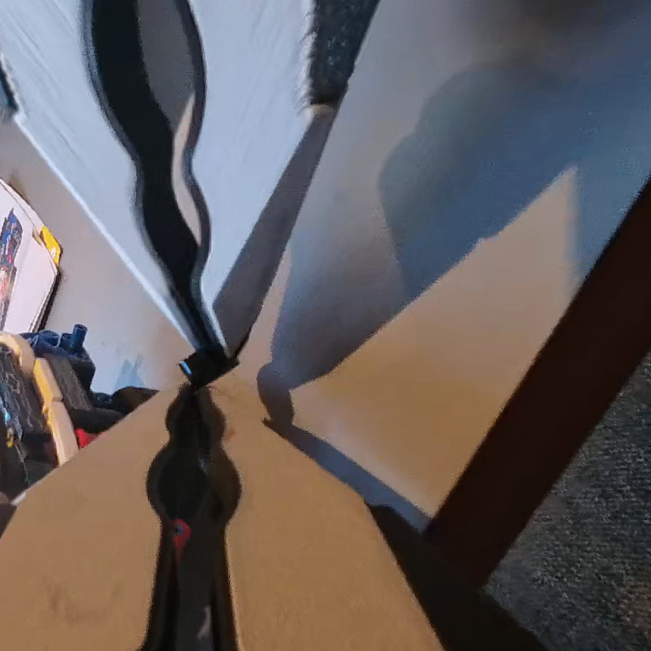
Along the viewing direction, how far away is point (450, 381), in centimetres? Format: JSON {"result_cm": 13}
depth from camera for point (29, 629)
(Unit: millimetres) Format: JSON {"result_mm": 63}
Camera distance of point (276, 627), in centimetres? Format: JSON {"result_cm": 7}
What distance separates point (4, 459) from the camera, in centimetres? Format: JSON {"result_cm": 14}
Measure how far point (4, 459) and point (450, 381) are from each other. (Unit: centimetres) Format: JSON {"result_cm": 11}
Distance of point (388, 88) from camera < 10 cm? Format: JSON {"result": false}
